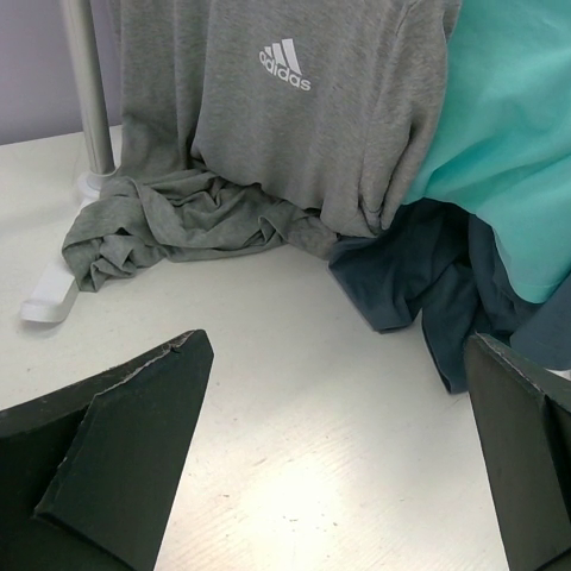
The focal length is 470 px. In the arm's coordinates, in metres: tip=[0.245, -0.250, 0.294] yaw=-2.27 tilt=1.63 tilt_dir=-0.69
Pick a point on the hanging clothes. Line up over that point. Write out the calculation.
Hanging clothes: pixel (386, 286)
Going straight down, the gripper lands at: (257, 555)
Offset right in the picture ≈ 0.100 m
Offset up in the picture ≈ 0.263 m
Picture right, in the arm's axes = (cos(yaw), sin(yaw)) = (cos(-2.27), sin(-2.27)) = (-0.644, -0.765)
Picture up, in the arm's axes = (-sin(yaw), cos(yaw)) = (0.765, -0.644)
Move = offset right * picture right + offset up * picture up = 0.100 * (-0.644, -0.765) + 0.263 * (0.765, -0.644) = (0.137, -0.246) m
Target = tip + move = (0.245, -0.250) + (0.137, -0.246) = (0.382, -0.496) m
Length of the move = sqrt(0.137^2 + (-0.246)^2) = 0.282 m
Lined up before the move (within 0.02 m)? 0.282 >= 0.02, so no
